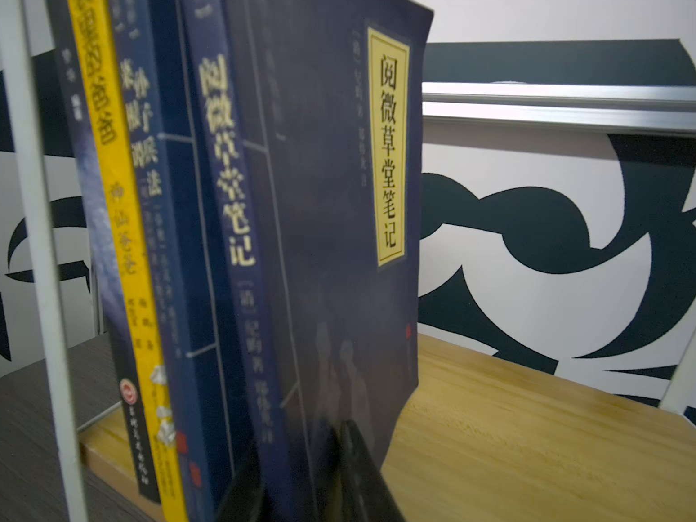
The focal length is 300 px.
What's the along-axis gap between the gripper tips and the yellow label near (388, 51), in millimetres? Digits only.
82
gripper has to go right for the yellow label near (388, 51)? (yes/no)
Yes.
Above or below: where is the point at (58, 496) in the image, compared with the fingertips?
Below.
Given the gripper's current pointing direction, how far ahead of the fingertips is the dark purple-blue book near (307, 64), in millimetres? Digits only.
32
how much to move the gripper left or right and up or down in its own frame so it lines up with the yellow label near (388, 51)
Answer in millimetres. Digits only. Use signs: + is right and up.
28, 105
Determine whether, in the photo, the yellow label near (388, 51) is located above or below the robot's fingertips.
Above.
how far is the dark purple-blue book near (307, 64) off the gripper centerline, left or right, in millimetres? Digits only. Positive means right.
-3
